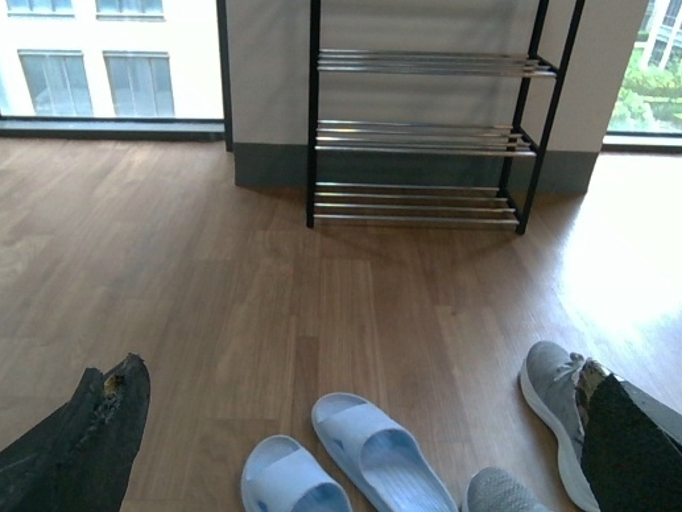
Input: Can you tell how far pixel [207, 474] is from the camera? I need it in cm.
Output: around 65.4 cm
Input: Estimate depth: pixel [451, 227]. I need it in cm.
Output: around 120.9 cm
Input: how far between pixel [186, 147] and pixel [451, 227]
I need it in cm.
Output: around 89.3 cm
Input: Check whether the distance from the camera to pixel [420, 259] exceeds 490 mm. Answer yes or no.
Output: yes
